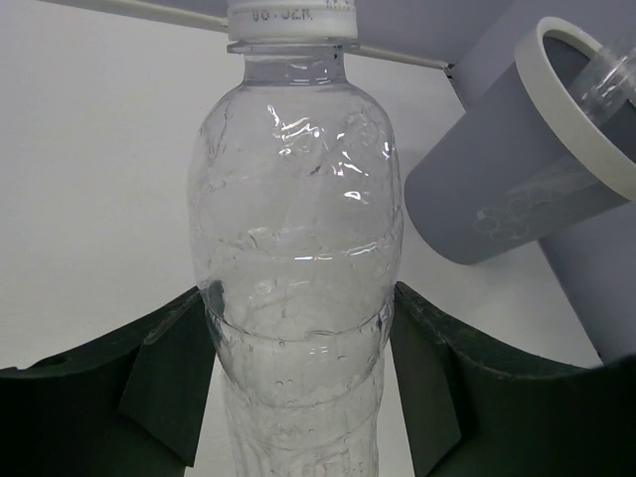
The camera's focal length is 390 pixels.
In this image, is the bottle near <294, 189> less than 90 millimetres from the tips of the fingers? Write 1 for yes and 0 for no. 1
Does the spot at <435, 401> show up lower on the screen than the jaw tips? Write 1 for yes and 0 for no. 1
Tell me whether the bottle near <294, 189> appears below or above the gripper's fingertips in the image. above
